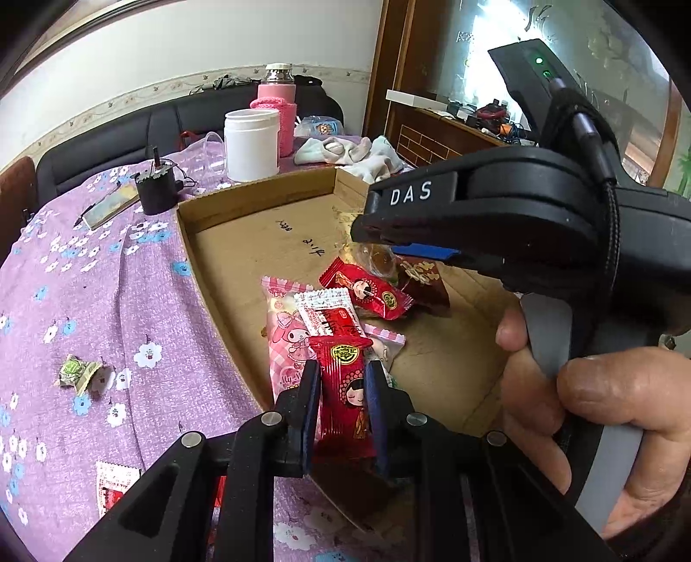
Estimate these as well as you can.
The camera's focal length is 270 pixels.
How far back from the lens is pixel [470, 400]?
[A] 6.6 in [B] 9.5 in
[A]
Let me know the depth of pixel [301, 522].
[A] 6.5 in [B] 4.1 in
[B]
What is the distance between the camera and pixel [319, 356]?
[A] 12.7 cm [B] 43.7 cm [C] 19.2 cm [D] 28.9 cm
[A]
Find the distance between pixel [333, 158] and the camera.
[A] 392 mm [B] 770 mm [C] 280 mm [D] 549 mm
[A]
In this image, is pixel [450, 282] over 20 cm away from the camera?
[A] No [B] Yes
[B]
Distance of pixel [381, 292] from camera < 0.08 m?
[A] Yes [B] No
[B]
